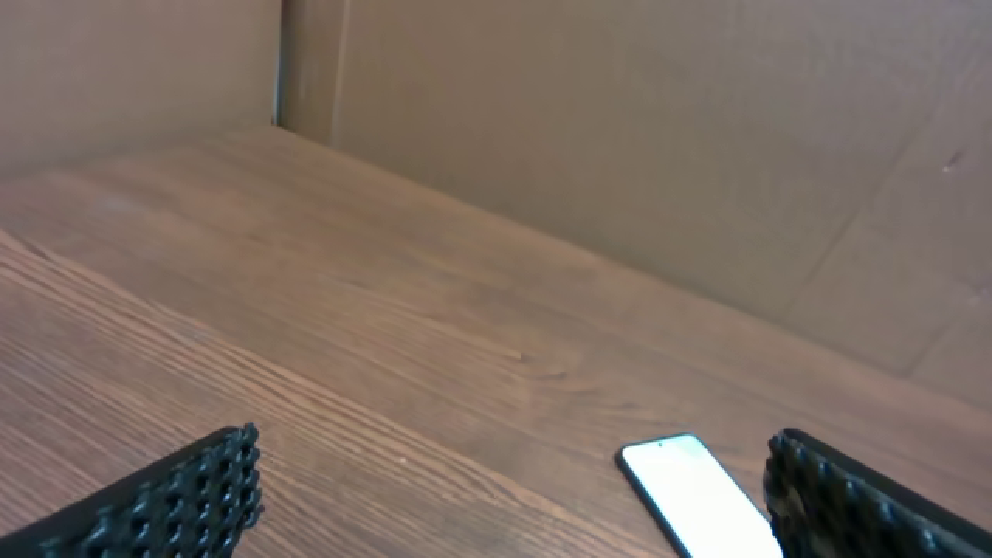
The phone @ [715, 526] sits 27.6 cm from the gripper's fingertips.
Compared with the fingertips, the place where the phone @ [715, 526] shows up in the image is lower.
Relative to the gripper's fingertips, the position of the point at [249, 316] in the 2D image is higher.
